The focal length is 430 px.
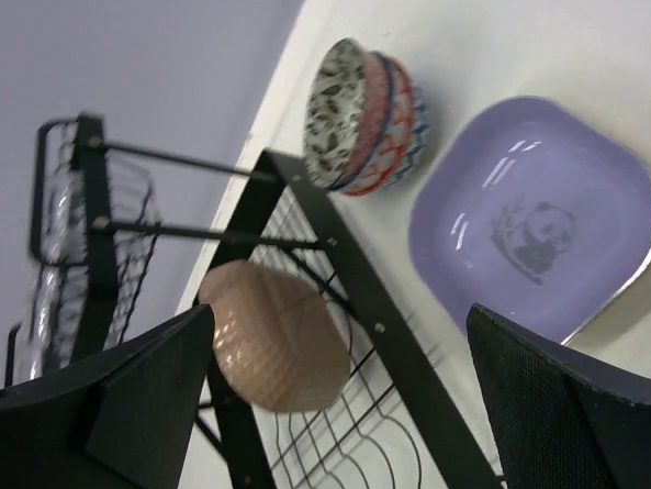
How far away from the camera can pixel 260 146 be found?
63.5 cm

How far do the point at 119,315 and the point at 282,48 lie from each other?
463 millimetres

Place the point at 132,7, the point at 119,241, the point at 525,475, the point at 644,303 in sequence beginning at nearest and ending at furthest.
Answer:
the point at 525,475, the point at 644,303, the point at 119,241, the point at 132,7

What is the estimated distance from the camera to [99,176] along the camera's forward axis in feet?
1.027

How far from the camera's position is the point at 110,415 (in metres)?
0.086

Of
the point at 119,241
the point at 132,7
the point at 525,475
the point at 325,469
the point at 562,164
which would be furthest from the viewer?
the point at 132,7

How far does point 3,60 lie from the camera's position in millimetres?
519

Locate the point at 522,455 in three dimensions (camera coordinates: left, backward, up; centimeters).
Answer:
(-4.8, -10.1, -5.1)

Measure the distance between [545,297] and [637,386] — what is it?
0.667 ft

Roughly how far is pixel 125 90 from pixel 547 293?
576 millimetres

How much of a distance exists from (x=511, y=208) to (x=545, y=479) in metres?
0.229

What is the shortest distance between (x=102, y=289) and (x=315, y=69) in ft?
1.253

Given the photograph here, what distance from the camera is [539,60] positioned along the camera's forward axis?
293mm

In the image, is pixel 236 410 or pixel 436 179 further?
pixel 236 410

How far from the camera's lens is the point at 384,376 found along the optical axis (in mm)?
375

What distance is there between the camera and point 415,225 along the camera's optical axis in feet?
1.064

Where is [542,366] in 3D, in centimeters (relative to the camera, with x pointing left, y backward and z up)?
(-4.8, -9.2, -2.7)

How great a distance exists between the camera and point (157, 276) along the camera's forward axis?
84.8 centimetres

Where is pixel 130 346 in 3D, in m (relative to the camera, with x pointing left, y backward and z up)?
(0.049, -0.110, -0.026)

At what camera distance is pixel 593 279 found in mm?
245

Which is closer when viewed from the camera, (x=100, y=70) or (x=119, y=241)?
(x=119, y=241)

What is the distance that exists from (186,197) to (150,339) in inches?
26.34

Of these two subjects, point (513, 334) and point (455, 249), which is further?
point (455, 249)
